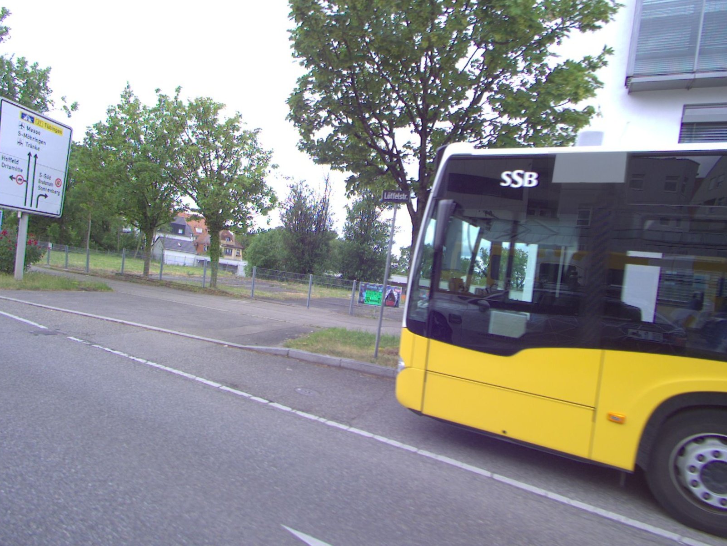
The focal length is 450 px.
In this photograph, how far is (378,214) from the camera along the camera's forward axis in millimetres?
41298

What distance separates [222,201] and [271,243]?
3377 cm

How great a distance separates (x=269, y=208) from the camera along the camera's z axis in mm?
20358

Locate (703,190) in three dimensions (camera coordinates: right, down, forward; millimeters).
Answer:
(2532, -590, 3461)

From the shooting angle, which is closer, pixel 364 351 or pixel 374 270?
pixel 364 351

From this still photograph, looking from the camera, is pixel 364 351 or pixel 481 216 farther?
pixel 364 351

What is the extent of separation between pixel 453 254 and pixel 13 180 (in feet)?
54.1

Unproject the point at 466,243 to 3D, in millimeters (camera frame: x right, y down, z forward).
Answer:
(984, -272, 4340)

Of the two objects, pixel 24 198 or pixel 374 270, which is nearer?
pixel 24 198

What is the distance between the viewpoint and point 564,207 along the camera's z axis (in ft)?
13.0

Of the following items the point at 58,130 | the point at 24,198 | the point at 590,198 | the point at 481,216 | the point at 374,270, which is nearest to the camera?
the point at 590,198

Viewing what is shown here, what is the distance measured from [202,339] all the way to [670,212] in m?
7.53

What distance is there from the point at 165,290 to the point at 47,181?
5098 mm

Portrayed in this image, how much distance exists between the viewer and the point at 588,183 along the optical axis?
3.88 meters

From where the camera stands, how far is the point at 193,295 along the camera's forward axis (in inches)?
637

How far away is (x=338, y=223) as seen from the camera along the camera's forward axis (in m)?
44.5

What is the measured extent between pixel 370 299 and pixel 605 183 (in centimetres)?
1127

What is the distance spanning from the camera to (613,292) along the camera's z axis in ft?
12.2

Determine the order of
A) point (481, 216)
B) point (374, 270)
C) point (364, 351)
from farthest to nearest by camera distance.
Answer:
point (374, 270)
point (364, 351)
point (481, 216)

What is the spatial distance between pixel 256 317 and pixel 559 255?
895cm

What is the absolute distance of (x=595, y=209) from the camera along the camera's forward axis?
380 cm

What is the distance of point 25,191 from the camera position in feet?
44.5

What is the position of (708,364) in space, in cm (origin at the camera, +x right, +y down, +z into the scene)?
(258, 66, 344)
